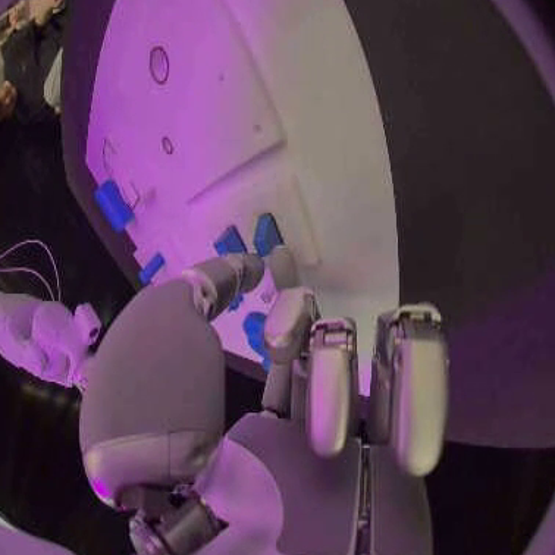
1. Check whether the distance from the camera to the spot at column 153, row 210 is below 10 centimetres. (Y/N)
N.
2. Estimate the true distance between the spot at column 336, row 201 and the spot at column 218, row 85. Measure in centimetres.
8.6 centimetres.
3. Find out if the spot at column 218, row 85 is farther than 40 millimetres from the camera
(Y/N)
Y.
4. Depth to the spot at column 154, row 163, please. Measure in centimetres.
15.2 centimetres.
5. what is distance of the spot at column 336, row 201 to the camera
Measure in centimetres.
11.0 centimetres.
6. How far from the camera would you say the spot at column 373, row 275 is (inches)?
4.9 inches.
